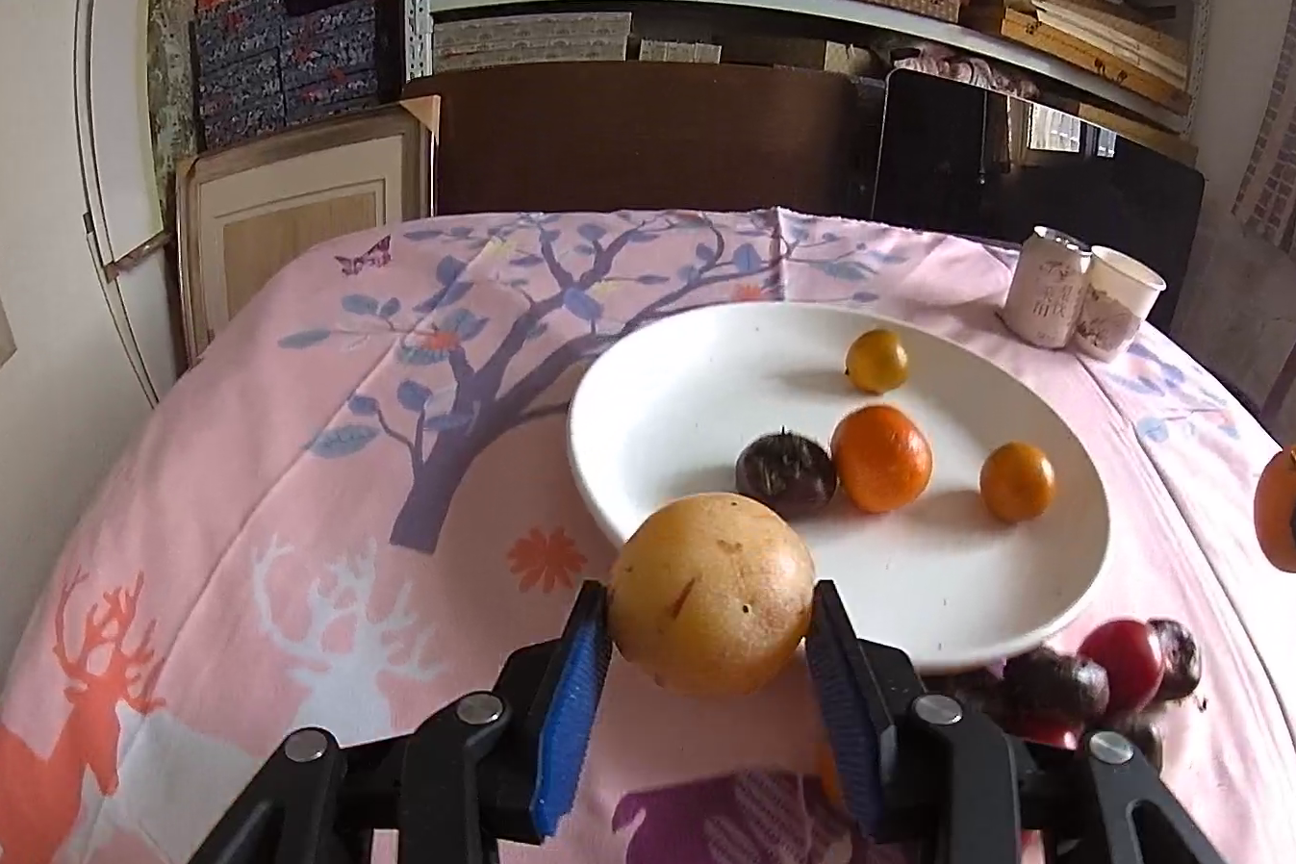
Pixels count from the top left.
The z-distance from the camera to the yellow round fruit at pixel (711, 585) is 4.0 inches.
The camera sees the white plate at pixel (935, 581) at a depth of 8.8 inches.
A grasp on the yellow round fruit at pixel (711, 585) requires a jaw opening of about 1.5 inches.
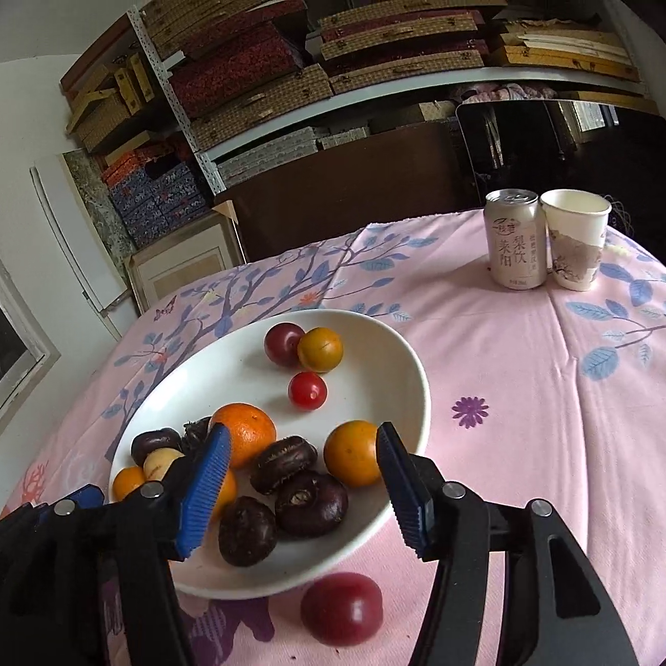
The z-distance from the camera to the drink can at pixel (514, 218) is 8.4 inches.
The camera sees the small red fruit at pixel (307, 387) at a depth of 8.9 inches.
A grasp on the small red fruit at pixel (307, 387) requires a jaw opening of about 1.1 inches.
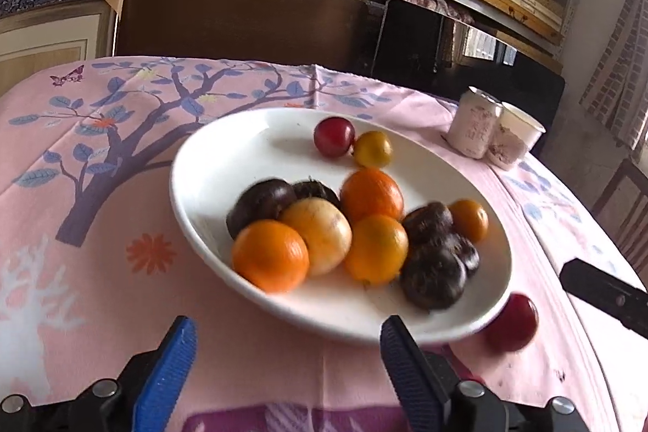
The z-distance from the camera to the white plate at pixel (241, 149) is 10.7 inches.
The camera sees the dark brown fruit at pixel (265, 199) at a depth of 6.9 inches.
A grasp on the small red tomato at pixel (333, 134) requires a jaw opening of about 1.5 inches.
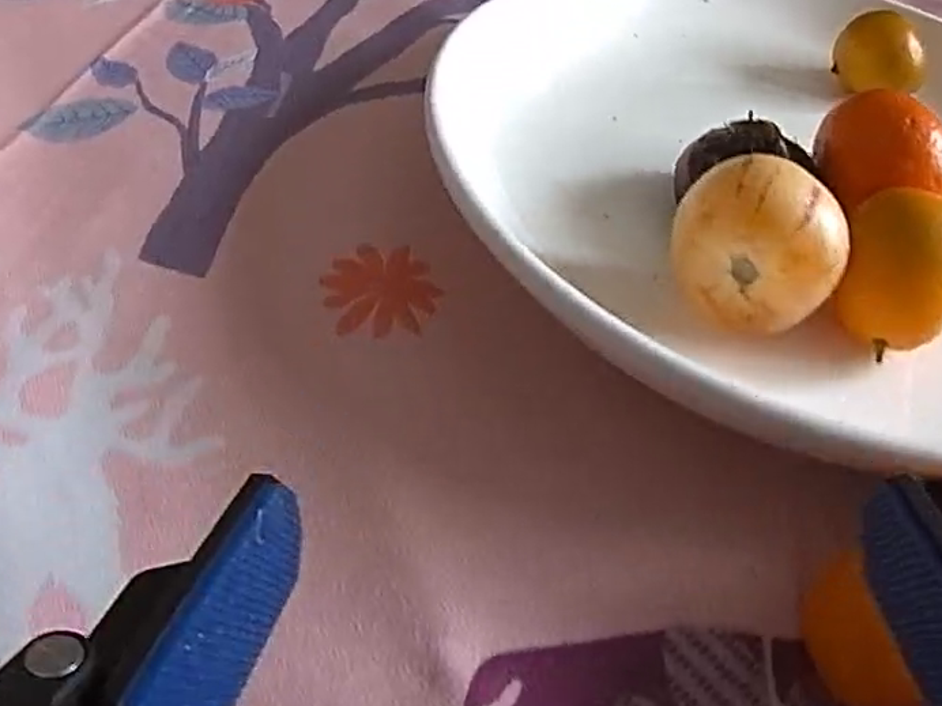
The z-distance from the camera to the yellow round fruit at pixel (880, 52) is 11.7 inches.
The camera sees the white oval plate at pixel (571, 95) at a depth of 10.9 inches.
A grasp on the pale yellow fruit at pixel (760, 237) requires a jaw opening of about 1.6 inches.
